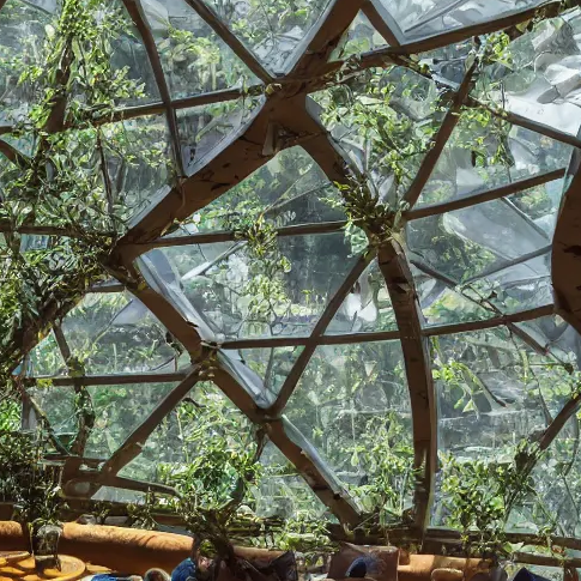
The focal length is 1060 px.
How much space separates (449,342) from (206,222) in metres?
3.53

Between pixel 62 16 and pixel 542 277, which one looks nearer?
pixel 62 16

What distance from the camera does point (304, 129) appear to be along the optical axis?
1200cm

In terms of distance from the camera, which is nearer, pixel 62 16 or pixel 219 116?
pixel 62 16

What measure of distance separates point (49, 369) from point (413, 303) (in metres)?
5.25

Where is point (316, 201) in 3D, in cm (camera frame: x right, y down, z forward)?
(33, -112, 1325)

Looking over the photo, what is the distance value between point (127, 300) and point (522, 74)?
20.3 ft

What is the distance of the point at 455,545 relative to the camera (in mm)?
13931

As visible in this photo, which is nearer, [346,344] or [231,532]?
[231,532]

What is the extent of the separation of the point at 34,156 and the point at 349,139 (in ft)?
12.3

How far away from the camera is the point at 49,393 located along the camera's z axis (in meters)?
15.2

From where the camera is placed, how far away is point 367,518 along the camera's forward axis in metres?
13.2

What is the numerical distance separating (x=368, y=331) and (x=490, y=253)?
1.89 m

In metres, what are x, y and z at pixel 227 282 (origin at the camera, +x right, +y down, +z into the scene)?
(-0.86, -0.12, 14.20)

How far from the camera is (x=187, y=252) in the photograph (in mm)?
14221

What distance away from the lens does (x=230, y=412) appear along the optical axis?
13.1 meters

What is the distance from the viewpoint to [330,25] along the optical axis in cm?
1078

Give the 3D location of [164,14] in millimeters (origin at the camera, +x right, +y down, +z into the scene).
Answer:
(-1404, -3082, 11547)

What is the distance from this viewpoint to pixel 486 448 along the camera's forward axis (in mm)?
14193

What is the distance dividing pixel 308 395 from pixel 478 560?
11.3 feet

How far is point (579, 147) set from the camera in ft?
37.9
